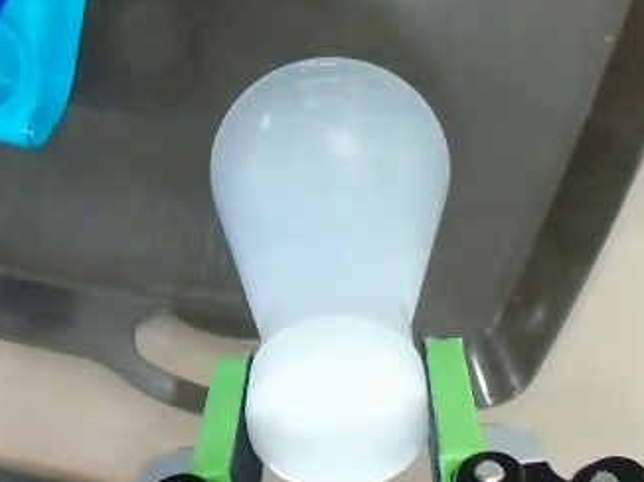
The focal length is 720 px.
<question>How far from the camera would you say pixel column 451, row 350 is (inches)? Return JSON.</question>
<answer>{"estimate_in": 5.8}</answer>
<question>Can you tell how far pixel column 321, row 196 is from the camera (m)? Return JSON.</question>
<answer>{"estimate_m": 0.184}</answer>
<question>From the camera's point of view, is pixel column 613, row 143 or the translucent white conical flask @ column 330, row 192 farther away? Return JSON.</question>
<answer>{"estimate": "pixel column 613, row 143"}</answer>
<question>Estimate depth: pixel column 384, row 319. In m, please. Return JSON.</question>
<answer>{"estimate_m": 0.146}</answer>
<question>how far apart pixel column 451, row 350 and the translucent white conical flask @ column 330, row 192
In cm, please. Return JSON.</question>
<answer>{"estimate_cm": 5.8}</answer>
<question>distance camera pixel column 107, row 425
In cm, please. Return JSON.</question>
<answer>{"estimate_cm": 35.9}</answer>
